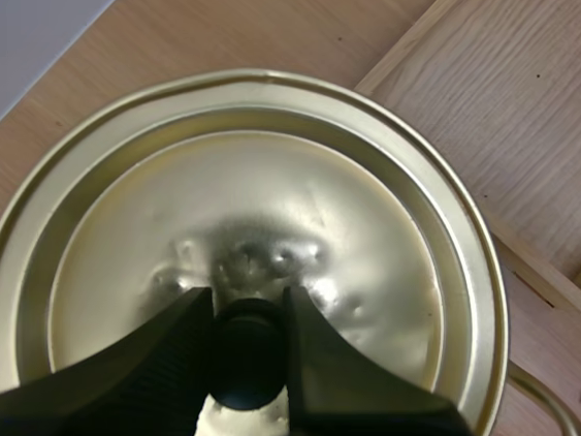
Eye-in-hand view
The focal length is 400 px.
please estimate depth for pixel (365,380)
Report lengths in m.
0.072
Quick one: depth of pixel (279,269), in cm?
14.4
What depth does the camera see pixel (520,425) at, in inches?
8.6
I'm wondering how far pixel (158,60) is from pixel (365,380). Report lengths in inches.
8.8
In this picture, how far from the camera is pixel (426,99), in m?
0.219
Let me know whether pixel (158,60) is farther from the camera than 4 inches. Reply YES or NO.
YES.
